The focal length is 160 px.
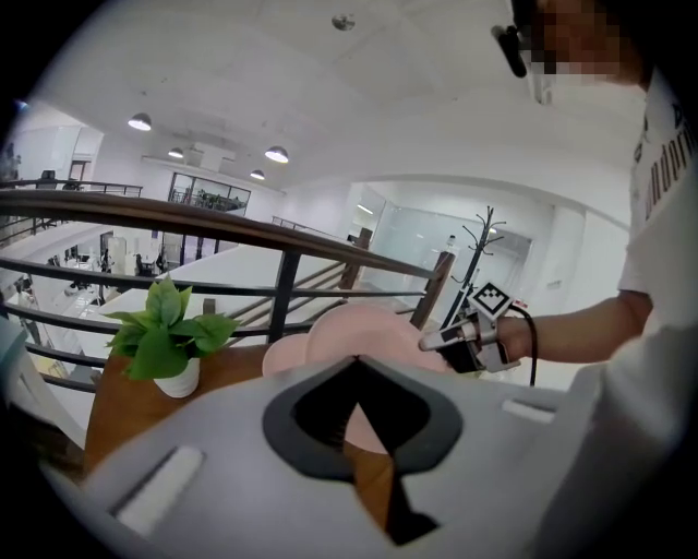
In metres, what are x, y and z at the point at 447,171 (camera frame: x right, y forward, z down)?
(1.098, 1.553, -1.235)

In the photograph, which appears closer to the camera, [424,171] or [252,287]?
[252,287]

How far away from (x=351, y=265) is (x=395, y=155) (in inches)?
73.13

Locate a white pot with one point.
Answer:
[179, 381]

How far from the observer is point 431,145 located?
167.3 centimetres

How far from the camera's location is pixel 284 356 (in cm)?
33.6

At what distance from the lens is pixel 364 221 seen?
4.05 metres

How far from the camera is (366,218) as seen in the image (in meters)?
4.05

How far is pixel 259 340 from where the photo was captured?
1.67 metres

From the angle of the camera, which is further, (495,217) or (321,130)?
(321,130)

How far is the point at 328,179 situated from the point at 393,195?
175.8 cm

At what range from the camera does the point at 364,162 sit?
2514 mm

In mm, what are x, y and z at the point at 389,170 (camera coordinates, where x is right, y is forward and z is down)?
(542, 2142, -1588)

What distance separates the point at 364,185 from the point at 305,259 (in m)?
2.38

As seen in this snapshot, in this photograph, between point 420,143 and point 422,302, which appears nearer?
point 422,302

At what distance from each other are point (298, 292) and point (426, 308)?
1.51 meters

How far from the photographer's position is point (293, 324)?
2.266 feet

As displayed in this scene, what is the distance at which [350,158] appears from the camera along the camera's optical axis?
9.111ft
